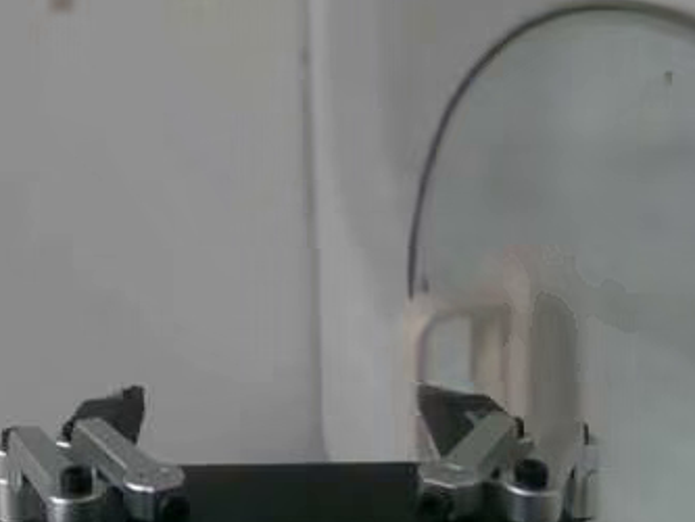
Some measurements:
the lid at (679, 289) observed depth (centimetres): 23
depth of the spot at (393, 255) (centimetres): 45
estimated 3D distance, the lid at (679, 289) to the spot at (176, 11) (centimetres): 46
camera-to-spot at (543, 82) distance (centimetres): 28
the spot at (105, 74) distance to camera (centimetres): 54
